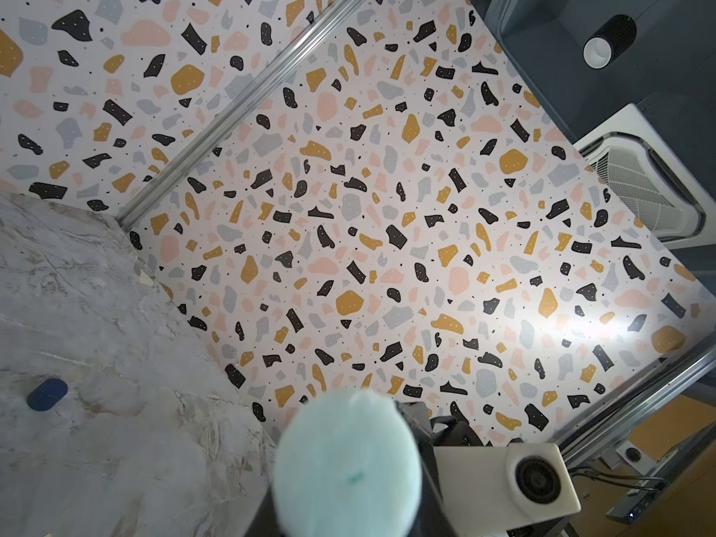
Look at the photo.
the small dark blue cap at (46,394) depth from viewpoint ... 32.5 centimetres
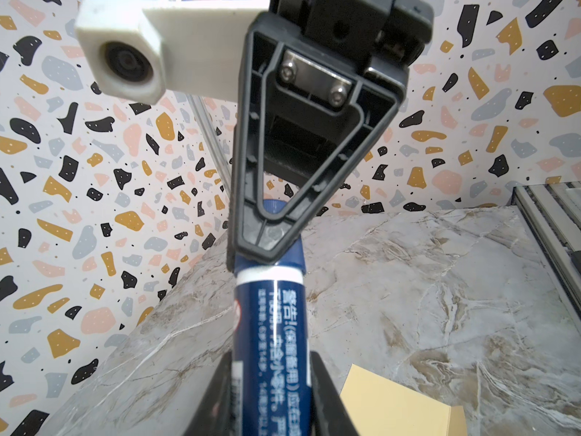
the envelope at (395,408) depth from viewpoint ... 27.5 centimetres
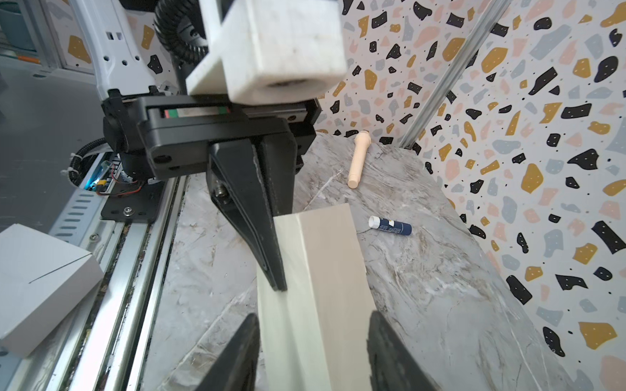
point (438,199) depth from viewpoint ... 70.6 centimetres
